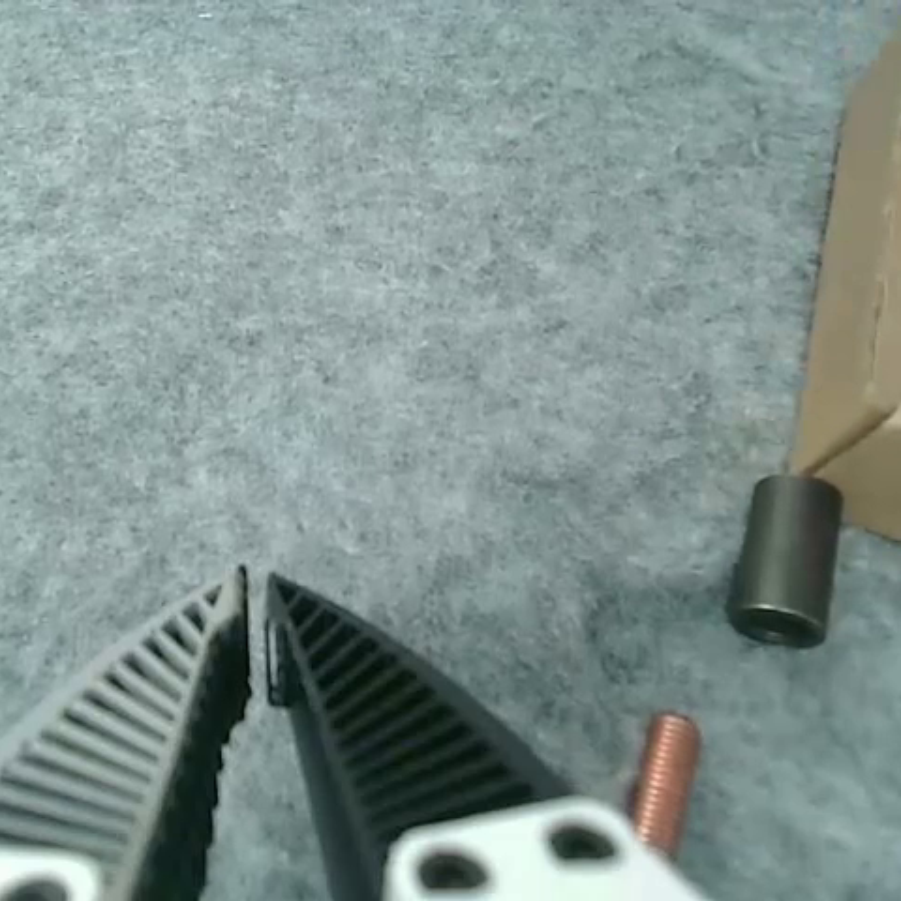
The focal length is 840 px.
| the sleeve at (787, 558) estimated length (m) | 0.036 |
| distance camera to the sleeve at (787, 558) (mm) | 177 |
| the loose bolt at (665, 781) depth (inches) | 6.4 |
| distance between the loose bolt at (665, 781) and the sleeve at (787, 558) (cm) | 5.4 |
